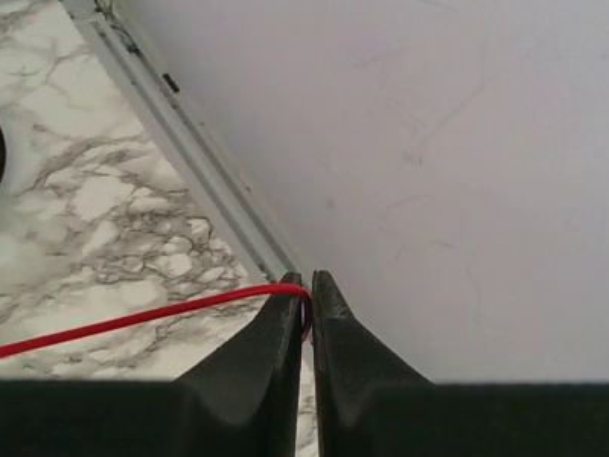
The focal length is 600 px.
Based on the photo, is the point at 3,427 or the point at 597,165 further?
the point at 597,165

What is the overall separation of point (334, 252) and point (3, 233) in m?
0.294

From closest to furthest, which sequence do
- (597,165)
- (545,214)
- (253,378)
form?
1. (253,378)
2. (597,165)
3. (545,214)

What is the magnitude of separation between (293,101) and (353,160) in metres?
0.084

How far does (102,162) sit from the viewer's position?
0.575 meters

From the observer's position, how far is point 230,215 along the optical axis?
604mm

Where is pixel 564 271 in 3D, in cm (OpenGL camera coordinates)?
(16.8, -2.8, -38.3)

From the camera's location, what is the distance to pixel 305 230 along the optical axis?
610mm

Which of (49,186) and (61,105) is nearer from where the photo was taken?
(49,186)

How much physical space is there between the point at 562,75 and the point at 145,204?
382 millimetres

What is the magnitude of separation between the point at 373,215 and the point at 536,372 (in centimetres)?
17.8

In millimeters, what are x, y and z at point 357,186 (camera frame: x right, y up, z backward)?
(45, 36, -515)

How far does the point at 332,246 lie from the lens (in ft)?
1.910

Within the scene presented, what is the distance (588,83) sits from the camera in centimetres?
31.9

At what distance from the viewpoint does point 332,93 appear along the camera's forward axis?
1.612 feet

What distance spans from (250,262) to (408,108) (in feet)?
0.729

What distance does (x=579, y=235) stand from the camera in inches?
14.28

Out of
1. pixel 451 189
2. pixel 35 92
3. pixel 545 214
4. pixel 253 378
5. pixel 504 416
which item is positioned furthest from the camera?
pixel 35 92

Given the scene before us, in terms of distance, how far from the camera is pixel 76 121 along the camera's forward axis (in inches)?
23.23

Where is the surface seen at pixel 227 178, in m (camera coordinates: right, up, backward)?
(-0.082, 0.053, -0.645)

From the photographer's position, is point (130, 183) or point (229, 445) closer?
point (229, 445)

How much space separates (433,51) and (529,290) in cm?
17.6

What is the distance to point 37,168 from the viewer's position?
55.1 cm
